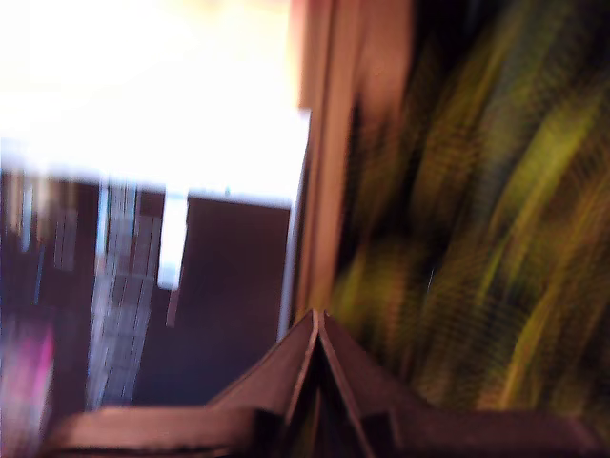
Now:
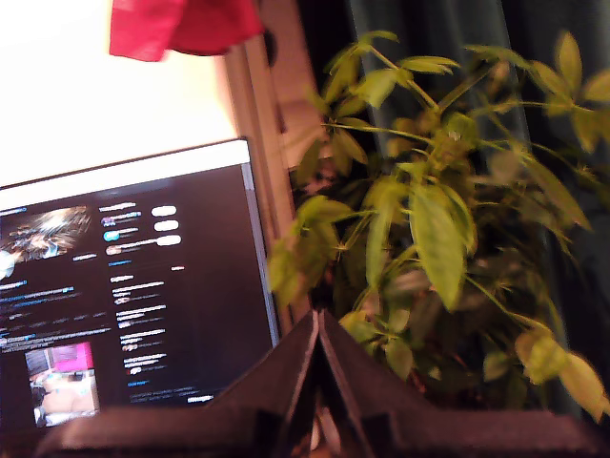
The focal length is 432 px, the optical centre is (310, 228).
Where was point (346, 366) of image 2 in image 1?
on the gripper
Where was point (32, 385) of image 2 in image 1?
out of view
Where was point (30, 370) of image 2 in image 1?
out of view
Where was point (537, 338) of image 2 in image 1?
out of view
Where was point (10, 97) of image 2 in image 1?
[40, 69]
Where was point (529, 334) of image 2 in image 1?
out of view
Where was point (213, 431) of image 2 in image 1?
on the gripper
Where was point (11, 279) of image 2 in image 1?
out of view
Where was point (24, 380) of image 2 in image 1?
out of view
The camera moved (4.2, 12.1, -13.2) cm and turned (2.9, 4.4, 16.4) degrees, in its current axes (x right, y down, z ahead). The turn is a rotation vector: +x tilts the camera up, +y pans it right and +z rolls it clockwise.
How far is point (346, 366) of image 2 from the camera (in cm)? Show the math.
Same point in image 1: it moves with the camera, so can't triangulate
Depth ≈ 9.4 cm
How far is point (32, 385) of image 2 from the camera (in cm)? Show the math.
Same point in image 1: out of view, so can't triangulate
Depth ≈ 55.2 cm
